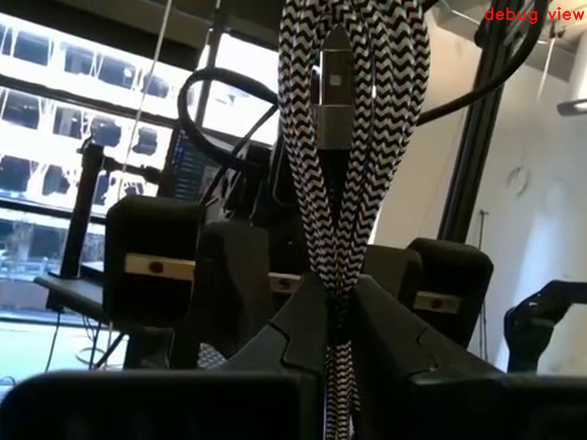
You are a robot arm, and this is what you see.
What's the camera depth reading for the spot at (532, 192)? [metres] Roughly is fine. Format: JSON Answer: {"estimate_m": 3.2}
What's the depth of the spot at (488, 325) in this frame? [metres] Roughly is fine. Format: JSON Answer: {"estimate_m": 3.4}
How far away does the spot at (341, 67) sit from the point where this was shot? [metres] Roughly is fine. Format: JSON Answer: {"estimate_m": 0.1}
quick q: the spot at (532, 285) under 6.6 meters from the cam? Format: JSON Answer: {"estimate": true}
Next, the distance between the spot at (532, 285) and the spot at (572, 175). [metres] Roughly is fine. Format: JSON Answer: {"estimate_m": 0.9}
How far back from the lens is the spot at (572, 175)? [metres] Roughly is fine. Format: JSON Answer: {"estimate_m": 3.0}
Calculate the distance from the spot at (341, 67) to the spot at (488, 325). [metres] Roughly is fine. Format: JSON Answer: {"estimate_m": 3.9}
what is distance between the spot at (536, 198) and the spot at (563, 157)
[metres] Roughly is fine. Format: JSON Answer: {"estimate_m": 0.4}
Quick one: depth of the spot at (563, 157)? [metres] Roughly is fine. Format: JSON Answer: {"estimate_m": 3.1}
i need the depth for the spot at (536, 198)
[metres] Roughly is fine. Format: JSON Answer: {"estimate_m": 3.2}
